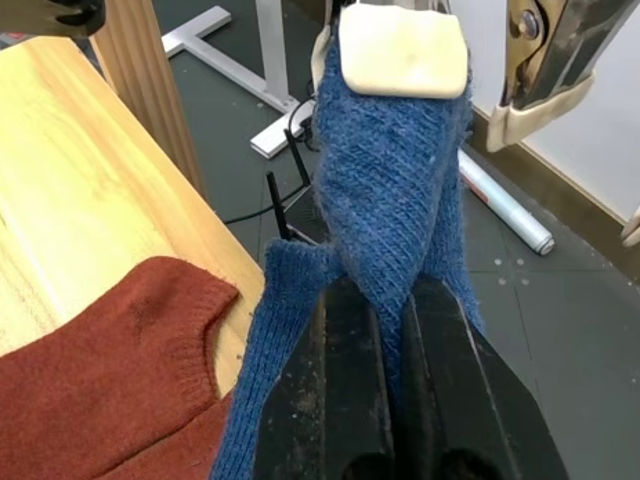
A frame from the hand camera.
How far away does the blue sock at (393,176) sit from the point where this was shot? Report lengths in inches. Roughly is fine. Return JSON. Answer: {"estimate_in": 3}
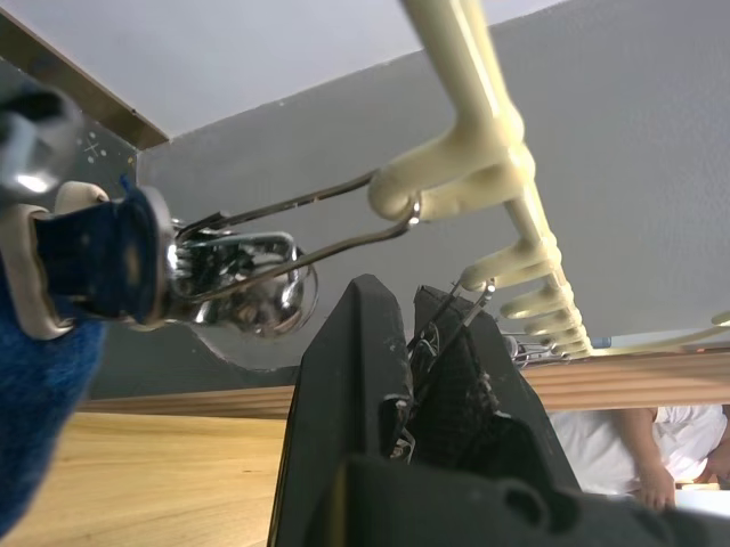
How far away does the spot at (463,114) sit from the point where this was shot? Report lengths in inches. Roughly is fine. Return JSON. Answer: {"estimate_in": 3}
